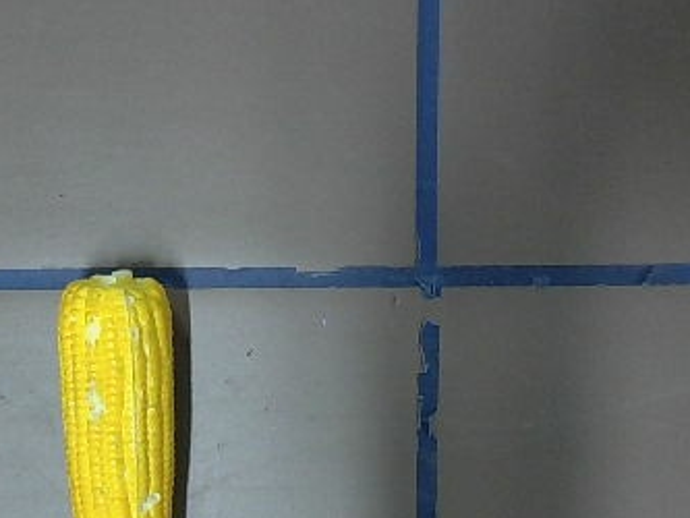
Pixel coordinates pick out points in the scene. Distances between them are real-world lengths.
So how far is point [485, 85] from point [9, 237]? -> About 23.5 cm
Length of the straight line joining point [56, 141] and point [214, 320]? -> About 11.2 cm
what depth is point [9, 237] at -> About 45.3 cm
